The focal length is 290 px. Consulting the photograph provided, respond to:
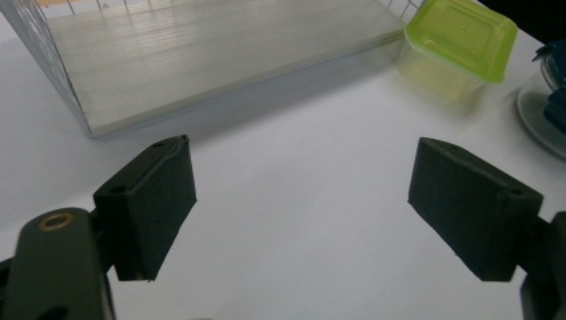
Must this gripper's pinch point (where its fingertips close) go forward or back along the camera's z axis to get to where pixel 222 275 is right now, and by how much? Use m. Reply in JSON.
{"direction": "forward", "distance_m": 0.092}

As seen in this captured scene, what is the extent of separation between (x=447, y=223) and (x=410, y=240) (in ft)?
0.54

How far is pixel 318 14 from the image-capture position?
1.211 ft

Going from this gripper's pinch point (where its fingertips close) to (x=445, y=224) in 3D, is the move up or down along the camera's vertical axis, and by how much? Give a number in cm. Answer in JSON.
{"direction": "down", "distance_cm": 2.5}

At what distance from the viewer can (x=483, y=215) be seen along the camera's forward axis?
0.08 meters

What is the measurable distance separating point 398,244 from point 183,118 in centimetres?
21.6

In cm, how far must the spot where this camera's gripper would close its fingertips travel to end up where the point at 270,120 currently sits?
17.7

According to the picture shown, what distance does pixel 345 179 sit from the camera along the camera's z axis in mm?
259

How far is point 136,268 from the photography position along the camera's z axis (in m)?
0.08

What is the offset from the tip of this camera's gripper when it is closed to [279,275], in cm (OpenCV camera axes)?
(-0.7, 8.7, 9.8)

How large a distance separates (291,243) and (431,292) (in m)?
0.11

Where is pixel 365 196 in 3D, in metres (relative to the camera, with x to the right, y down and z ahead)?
(0.072, 0.032, 0.253)

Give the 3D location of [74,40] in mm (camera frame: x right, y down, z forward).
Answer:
(-202, -116, 278)

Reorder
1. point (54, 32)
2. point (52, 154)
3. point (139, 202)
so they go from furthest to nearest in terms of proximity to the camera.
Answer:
point (54, 32) → point (52, 154) → point (139, 202)

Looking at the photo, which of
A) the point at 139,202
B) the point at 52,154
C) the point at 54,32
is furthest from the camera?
the point at 54,32

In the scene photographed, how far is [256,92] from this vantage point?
29.8 cm

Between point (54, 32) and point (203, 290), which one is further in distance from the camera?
point (54, 32)

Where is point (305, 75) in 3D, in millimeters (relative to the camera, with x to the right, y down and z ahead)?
(24, -95, 324)

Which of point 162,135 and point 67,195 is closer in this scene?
point 67,195

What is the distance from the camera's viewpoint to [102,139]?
0.24 metres

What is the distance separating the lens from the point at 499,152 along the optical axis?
31.1 centimetres

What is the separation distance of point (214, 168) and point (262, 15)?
21.2 centimetres

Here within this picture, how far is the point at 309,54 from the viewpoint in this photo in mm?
325

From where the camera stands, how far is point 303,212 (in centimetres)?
23.5

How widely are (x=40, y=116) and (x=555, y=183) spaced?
0.50 metres

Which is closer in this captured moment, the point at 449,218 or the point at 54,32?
the point at 449,218

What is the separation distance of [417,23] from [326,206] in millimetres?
239
